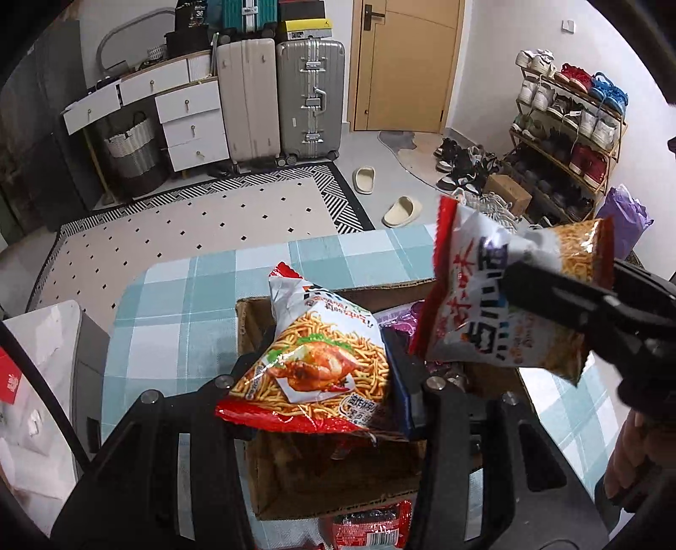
- range the spot at pixel <192, 208> to the teal checked cloth at <181, 303> (feet): 4.1
- the spot at pixel <192, 208> depth (from camera) (feet): 4.4
- 3D dist the spot at pixel <499, 218> to the spot at pixel <234, 157> (feet): 5.8
